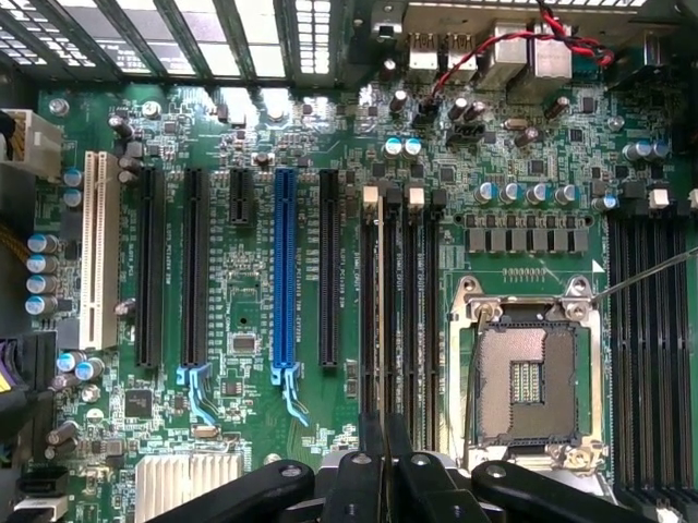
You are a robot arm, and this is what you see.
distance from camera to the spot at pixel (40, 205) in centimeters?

Around 19.6 cm.

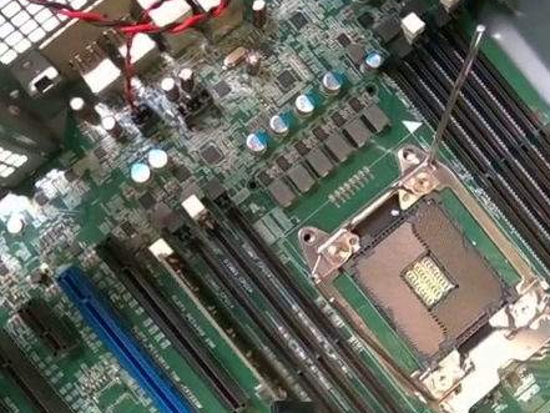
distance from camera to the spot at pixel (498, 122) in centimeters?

Around 21.5 cm.

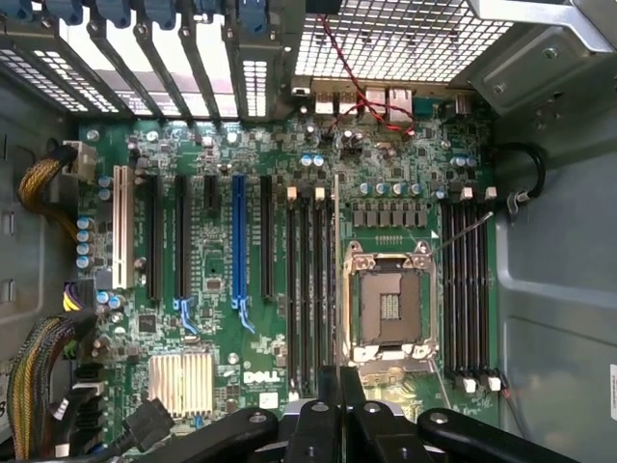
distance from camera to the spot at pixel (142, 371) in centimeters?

Around 27.5 cm.

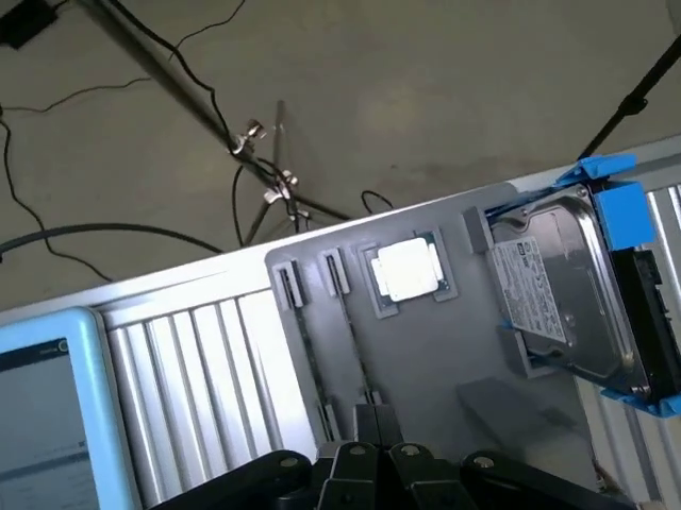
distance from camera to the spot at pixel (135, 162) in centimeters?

Around 123.5 cm.

